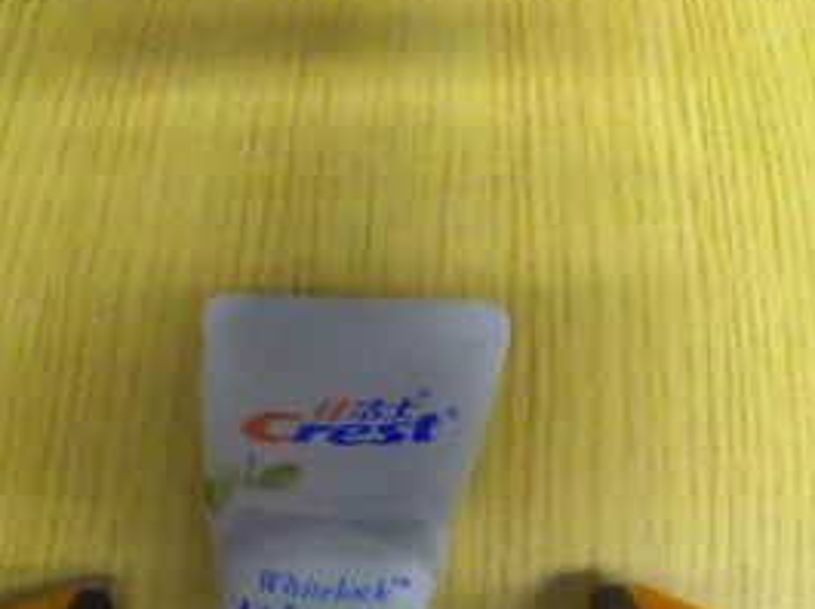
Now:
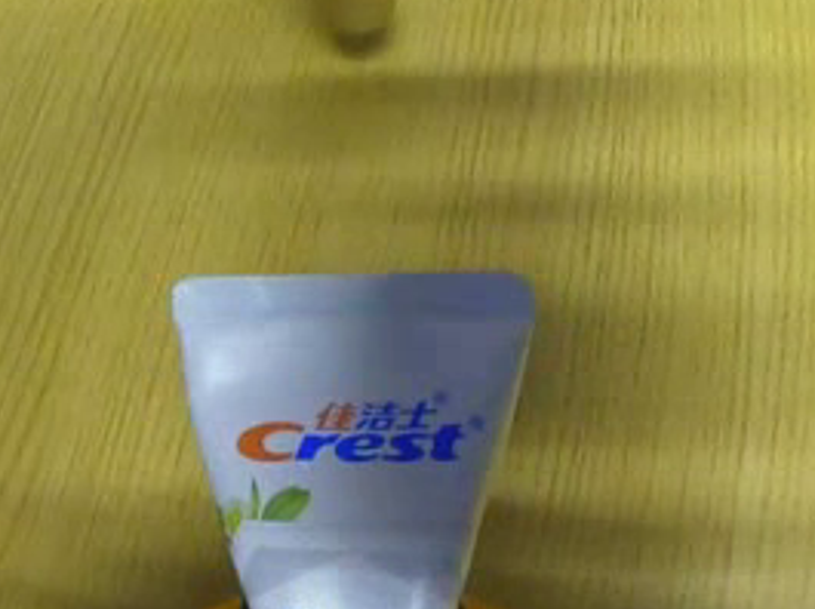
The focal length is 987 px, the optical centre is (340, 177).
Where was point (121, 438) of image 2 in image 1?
[80, 408]
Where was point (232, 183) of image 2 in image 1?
[196, 49]
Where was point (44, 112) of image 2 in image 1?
out of view
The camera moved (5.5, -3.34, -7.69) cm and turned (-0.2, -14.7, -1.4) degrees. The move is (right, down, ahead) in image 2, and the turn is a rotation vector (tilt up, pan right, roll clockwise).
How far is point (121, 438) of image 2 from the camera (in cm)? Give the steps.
Match in image 1: (80, 408)
Lens distortion: too large to triangulate
Depth by eye ≈ 25.1 cm
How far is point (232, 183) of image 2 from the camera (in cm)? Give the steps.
Match in image 1: (196, 49)
Lens distortion: too large to triangulate
Depth by eye ≈ 28.5 cm
